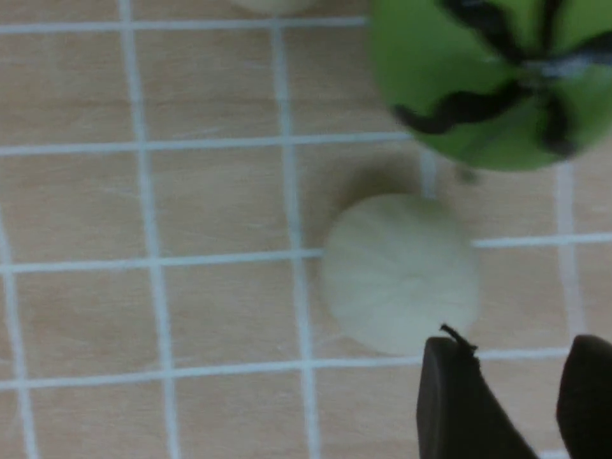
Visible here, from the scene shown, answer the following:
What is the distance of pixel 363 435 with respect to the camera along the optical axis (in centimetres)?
20.6

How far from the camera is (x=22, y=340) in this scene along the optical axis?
19.1cm

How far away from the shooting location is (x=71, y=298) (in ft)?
0.630

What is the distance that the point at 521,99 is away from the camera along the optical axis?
0.139 meters

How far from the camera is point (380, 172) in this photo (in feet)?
0.660

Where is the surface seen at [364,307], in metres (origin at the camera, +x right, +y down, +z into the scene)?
(0.019, 0.025, 0.185)

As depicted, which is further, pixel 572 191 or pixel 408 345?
pixel 572 191

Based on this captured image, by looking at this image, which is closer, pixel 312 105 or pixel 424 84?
pixel 424 84

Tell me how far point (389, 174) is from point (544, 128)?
0.212 feet

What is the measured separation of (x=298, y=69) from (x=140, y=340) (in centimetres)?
10.7

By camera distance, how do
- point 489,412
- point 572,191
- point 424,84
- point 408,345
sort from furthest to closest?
point 572,191 > point 408,345 > point 424,84 > point 489,412

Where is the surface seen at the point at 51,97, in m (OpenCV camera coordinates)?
(-0.083, -0.043, 0.187)

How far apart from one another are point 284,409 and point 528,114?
12.6 centimetres

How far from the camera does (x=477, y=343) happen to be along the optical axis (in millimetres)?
208

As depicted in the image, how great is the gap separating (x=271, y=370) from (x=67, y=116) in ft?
0.361

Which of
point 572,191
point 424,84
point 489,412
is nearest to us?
point 489,412

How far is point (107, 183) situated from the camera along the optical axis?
0.191 metres

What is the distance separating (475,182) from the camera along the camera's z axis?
20.5 centimetres

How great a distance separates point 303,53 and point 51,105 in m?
0.085

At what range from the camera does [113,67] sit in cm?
18.9

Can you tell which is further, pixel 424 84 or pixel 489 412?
pixel 424 84

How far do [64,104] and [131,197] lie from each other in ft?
0.121

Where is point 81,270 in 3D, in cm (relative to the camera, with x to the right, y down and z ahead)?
(-7.6, 1.4, 19.2)
